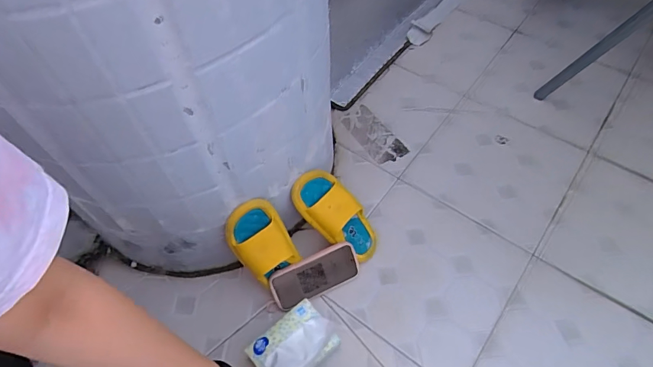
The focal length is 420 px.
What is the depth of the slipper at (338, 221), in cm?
75.4
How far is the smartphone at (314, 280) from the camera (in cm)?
74.8
